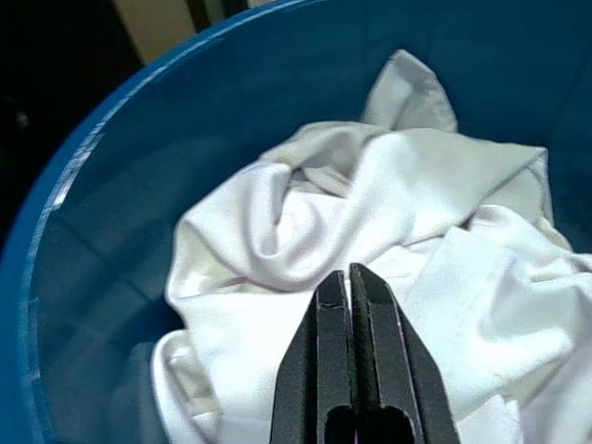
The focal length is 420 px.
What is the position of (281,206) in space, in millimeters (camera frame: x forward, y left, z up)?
(241, 8, 9)

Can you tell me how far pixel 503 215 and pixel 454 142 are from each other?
0.06m

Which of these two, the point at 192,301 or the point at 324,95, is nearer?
the point at 192,301

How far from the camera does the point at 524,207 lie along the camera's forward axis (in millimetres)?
250

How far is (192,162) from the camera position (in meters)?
0.23

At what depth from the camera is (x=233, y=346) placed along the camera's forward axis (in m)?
0.19

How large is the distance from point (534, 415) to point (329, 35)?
217 millimetres

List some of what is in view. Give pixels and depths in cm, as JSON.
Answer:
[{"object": "white clothes", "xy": [373, 200], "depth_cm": 22.7}]

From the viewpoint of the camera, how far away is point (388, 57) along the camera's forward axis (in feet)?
0.85

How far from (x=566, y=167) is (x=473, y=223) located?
76 millimetres

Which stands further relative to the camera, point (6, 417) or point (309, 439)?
point (6, 417)

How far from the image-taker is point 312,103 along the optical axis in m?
0.27

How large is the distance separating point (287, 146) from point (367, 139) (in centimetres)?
5.0

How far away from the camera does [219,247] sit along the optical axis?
0.22m

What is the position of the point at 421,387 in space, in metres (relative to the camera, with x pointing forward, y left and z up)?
(0.071, -0.022, -0.029)

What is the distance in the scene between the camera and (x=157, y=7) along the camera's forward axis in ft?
2.79

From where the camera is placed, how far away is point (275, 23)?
0.771 ft

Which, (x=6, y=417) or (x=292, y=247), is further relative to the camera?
(x=292, y=247)
